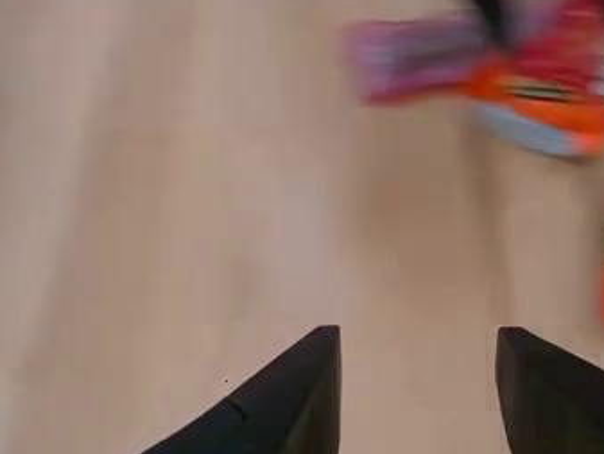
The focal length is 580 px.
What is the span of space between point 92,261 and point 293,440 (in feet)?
0.73

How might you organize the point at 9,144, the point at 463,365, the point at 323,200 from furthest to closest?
the point at 9,144 > the point at 323,200 > the point at 463,365

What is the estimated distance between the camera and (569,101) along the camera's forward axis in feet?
0.84

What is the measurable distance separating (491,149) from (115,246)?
179 millimetres

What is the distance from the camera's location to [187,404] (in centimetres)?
22.6

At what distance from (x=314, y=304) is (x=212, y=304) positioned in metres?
0.04

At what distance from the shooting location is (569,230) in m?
0.24

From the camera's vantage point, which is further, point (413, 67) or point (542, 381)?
point (413, 67)

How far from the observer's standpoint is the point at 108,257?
10.57 inches

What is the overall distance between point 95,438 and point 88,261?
8.0cm

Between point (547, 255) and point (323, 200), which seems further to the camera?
point (323, 200)

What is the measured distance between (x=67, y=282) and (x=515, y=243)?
19.5 cm

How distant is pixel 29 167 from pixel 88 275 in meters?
0.08

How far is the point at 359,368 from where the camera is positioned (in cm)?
22.3

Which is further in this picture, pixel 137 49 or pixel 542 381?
pixel 137 49

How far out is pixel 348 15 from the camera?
1.099ft

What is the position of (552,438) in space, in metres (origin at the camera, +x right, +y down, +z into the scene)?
(0.035, 0.029, 0.076)

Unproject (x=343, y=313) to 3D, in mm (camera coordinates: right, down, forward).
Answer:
(17, 35, 236)

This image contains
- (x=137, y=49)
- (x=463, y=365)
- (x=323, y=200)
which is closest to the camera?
(x=463, y=365)

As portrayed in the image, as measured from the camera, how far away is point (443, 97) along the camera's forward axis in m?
0.29

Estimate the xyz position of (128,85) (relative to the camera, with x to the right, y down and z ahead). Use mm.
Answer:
(-91, -75, 327)

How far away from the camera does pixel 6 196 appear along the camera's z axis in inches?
11.69

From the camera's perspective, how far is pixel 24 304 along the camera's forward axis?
0.26 m
